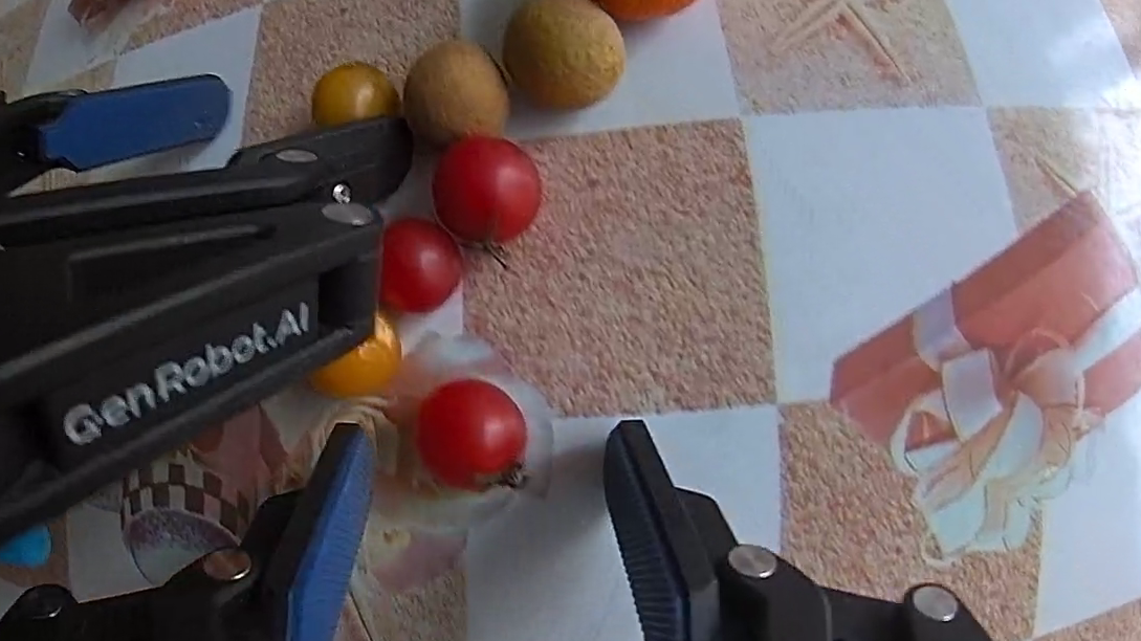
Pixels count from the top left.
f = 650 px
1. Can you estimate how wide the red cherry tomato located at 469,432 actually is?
21 millimetres
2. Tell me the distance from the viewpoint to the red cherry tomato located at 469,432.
118 millimetres
